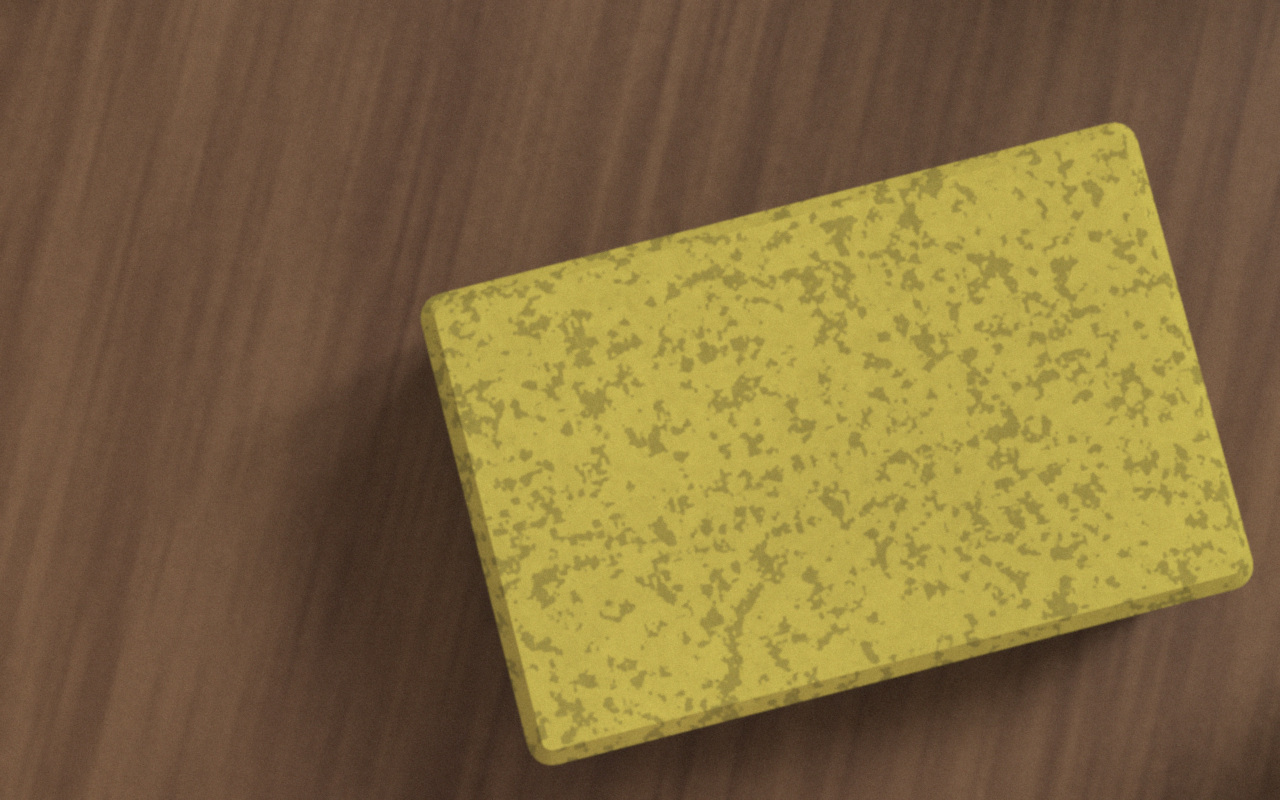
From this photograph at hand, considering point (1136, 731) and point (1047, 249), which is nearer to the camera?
point (1047, 249)

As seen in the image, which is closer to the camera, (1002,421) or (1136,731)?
(1002,421)

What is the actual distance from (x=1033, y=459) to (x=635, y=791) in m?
0.078

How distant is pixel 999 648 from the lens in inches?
12.96

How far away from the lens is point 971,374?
12.99 inches

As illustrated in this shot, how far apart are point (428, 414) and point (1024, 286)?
9.0cm

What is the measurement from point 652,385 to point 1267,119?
10.6 centimetres

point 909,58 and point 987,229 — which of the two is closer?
point 987,229

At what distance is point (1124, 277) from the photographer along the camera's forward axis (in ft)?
1.086

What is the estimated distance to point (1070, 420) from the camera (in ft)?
1.081

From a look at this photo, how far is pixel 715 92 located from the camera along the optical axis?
372 mm

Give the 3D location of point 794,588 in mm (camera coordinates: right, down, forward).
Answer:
(20, 24, 328)

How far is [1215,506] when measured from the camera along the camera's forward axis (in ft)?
1.079

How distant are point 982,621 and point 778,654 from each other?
0.026 metres

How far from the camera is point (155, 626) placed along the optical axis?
1.201ft

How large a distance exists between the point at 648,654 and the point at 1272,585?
3.84 inches

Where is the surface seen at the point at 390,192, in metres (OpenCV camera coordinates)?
(-0.036, -0.030, 0.371)

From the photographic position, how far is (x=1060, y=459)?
32.9 centimetres

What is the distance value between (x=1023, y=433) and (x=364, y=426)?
9.7 cm

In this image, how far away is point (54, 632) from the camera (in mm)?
366

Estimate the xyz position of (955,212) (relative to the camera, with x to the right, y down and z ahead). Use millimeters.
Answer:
(41, -24, 332)
